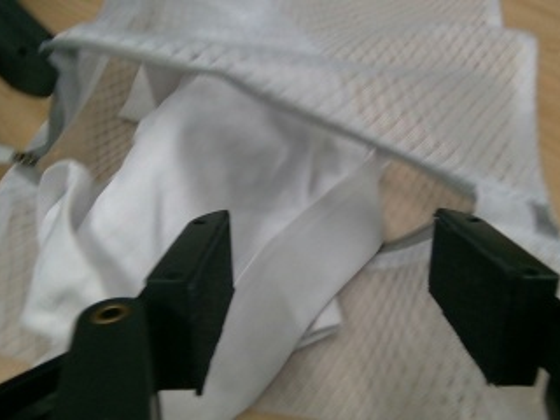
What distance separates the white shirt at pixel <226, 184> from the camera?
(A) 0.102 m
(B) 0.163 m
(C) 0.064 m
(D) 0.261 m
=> B
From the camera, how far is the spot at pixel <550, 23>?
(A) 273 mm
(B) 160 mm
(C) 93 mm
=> A
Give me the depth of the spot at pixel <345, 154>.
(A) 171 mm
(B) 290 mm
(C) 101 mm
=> A
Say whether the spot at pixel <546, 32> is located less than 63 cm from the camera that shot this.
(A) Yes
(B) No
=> A
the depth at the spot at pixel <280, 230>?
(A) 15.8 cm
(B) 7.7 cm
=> A
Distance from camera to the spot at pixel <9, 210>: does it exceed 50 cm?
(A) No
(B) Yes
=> A
